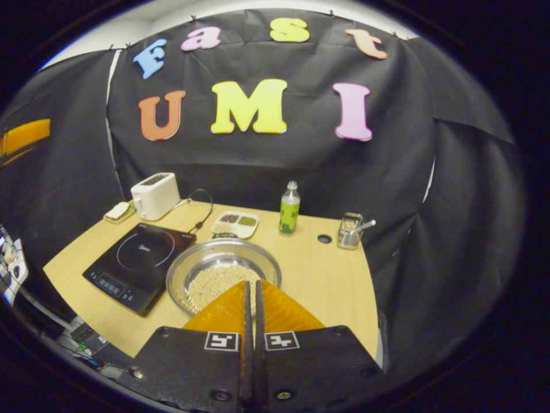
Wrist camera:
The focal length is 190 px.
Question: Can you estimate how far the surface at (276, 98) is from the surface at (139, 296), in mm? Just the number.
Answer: 943

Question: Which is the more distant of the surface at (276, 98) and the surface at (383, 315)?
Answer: surface at (383, 315)

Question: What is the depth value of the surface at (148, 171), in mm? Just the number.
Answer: 890

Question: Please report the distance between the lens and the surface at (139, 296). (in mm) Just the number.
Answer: 294

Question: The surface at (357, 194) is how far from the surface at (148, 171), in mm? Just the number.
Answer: 1155

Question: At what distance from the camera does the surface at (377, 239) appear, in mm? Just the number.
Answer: 921

